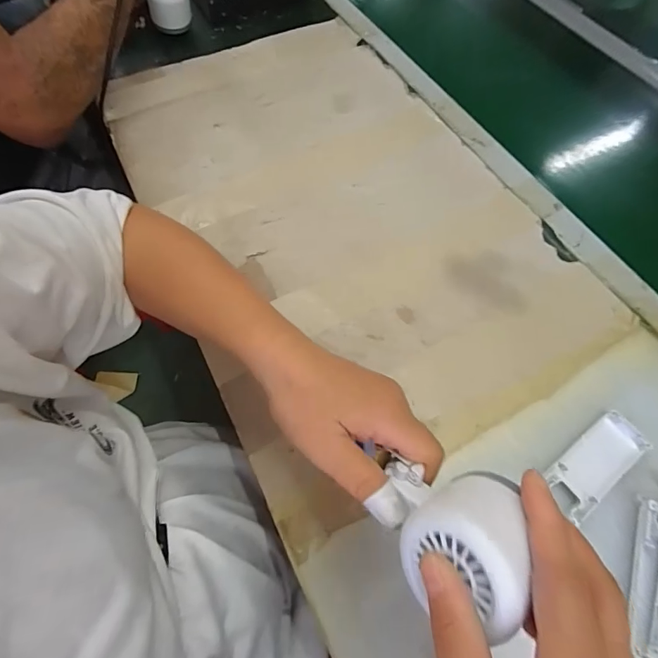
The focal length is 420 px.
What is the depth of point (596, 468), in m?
0.34
